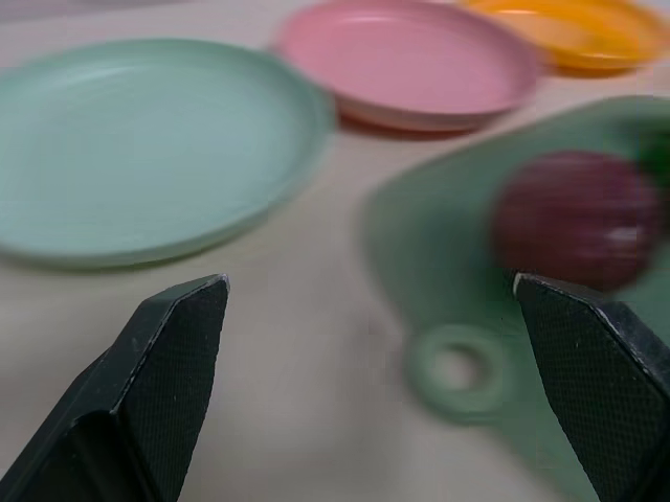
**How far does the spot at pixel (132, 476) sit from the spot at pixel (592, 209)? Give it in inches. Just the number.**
6.1

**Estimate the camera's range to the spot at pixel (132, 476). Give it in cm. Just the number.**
6.0

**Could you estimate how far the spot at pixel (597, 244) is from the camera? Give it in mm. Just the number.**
141

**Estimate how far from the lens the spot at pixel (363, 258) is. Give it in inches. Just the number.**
7.5

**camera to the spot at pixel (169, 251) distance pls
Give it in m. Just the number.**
0.177

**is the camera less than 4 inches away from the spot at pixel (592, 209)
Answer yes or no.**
no

